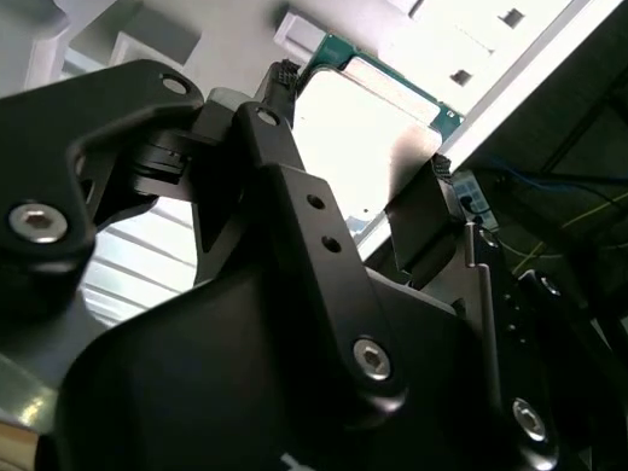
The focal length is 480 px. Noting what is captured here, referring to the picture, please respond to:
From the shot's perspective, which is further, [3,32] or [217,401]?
[3,32]

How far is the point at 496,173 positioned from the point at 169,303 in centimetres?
132.6

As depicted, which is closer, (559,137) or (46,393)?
(46,393)

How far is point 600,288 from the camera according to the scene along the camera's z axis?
4.450 feet

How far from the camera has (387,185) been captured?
16.6 cm

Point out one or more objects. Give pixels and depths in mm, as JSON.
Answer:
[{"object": "blown-out cpu", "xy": [366, 152], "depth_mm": 156}]

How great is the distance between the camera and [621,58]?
3.475 feet

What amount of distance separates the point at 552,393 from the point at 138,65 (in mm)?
120

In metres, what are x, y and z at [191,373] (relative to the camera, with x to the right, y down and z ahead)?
(-0.016, 0.018, 0.063)

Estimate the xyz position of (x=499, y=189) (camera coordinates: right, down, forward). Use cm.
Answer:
(51.0, -12.8, 131.6)

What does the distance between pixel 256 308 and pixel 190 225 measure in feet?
0.988

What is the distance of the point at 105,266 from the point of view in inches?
15.60

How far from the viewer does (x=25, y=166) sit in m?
0.070

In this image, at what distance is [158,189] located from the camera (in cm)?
11.5

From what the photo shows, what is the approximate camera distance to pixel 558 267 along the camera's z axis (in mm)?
1521

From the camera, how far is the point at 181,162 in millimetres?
114

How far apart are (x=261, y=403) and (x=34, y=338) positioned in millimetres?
32

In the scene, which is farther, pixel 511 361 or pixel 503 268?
pixel 503 268
